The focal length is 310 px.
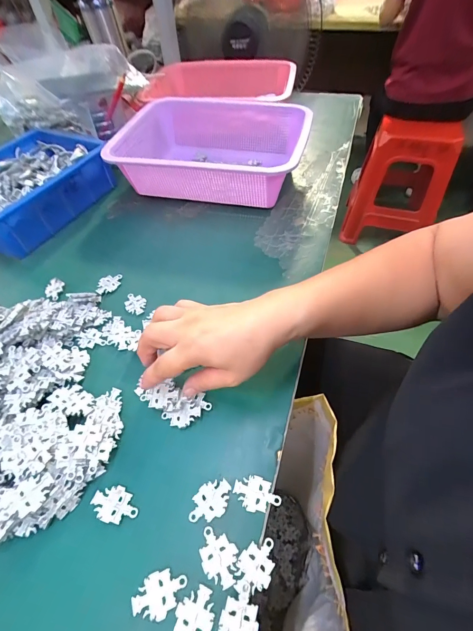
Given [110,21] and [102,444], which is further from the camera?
[110,21]

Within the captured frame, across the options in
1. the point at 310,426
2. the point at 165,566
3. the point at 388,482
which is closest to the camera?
the point at 388,482

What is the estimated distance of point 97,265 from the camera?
430mm

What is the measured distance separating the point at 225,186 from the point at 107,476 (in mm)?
389

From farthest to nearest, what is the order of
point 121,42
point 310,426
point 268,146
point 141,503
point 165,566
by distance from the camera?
point 121,42 > point 268,146 > point 310,426 > point 141,503 > point 165,566

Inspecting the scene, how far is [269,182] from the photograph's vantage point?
16.62 inches

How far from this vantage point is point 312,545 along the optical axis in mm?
614

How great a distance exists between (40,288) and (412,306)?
0.456m

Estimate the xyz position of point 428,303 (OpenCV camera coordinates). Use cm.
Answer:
(18.8, -1.1, 30.0)

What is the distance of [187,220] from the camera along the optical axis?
0.482 metres

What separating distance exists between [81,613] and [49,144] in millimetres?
638

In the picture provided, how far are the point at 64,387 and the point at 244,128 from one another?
51.0 centimetres

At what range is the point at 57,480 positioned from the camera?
0.249 meters

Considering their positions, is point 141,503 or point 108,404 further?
point 108,404

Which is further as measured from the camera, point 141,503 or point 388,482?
point 141,503

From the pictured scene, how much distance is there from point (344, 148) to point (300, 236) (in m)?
0.287

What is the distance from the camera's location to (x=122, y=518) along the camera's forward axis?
0.246 m

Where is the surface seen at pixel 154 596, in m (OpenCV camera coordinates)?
(-0.058, 0.198, 0.217)

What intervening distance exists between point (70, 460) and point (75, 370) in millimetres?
98

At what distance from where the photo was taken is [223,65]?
0.655 m

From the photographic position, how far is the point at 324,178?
21.08 inches

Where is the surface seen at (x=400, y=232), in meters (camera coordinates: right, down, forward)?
(0.802, -0.408, 1.498)

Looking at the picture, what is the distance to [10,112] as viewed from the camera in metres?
0.538
